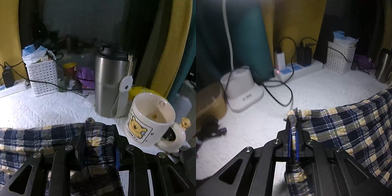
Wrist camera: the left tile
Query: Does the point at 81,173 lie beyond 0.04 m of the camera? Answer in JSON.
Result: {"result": true}
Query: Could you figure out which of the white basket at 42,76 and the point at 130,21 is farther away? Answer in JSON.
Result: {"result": "point at 130,21"}
